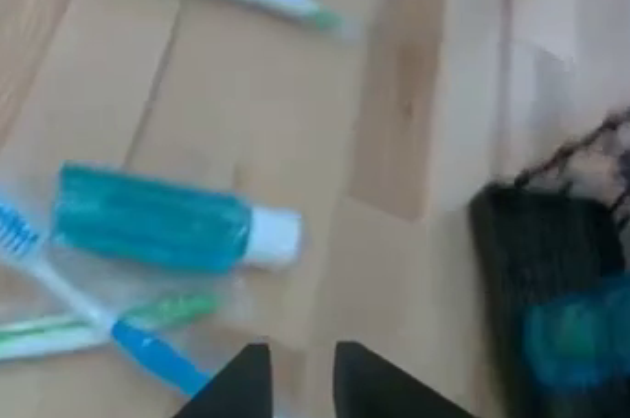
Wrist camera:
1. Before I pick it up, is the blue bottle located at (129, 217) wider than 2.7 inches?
No.
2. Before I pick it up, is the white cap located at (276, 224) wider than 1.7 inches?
No.
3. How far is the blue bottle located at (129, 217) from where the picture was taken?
8.3 inches.
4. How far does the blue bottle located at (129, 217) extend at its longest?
3.5 inches.
